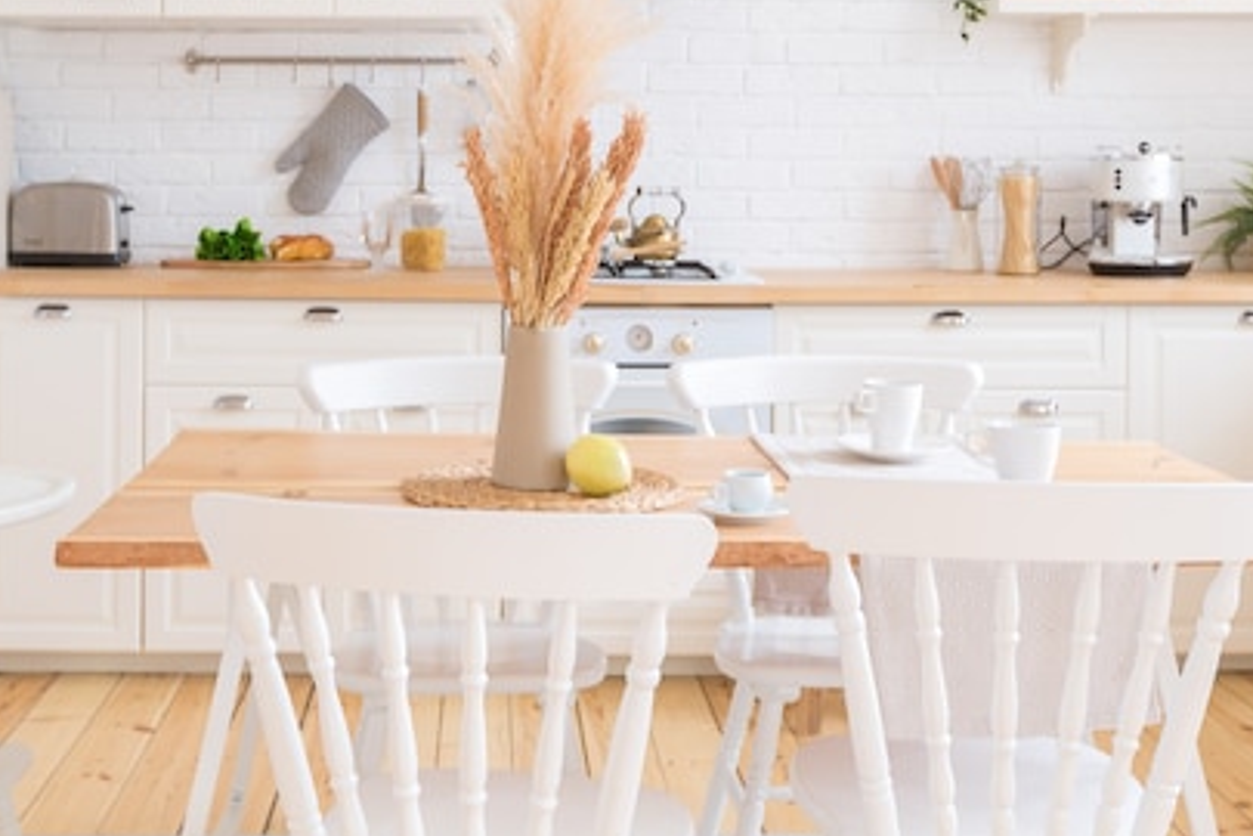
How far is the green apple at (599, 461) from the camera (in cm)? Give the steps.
Endpoints: (564, 465), (632, 465)
Physical size ≈ 8.3 cm
Size in the image = 632 - 564 = 68 px
Focal length ≈ 1760 px
Distance = focal length × physical size / size in the image = 1760 × 8.3 / 68 = 214.8 cm
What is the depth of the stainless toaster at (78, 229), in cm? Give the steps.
Endpoints: (7, 223), (131, 223)
Physical size ≈ 30.1 cm
Size in the image = 131 - 7 = 124 px
Distance = focal length × physical size / size in the image = 1760 × 30.1 / 124 = 427.2 cm
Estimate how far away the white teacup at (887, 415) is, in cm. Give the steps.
Endpoints: (891, 378), (891, 460)
Physical size ≈ 11.0 cm
Size in the image = 460 - 378 = 82 px
Distance = focal length × physical size / size in the image = 1760 × 11.0 / 82 = 236.1 cm
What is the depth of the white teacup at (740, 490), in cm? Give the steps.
Endpoints: (712, 493), (775, 493)
Physical size ≈ 7.4 cm
Size in the image = 775 - 712 = 63 px
Distance = focal length × physical size / size in the image = 1760 × 7.4 / 63 = 206.7 cm
